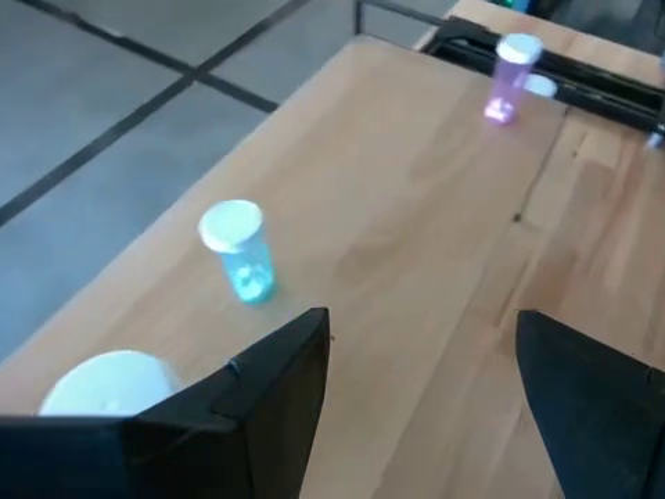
Q: If a loop walks image rows from top to bottom, which of the pink bottle at (518, 49) or the white cap at (229, 223) does it hit last?
A: the white cap
Q: Someone facing the camera is told to glance toward the white cap at (229, 223). With 12 o'clock straight ahead, should they glance nearer 9 o'clock or 3 o'clock?
A: 3 o'clock
Q: Splitting the photo down the middle, which half would be safe to throw away if the white cap at (229, 223) is needed, right or left?
A: right
Q: A scanner reads this picture one horizontal line at a time, beginning with the top line. Which of the pink bottle at (518, 49) or the white cap at (229, 223) does it reach first?
A: the pink bottle
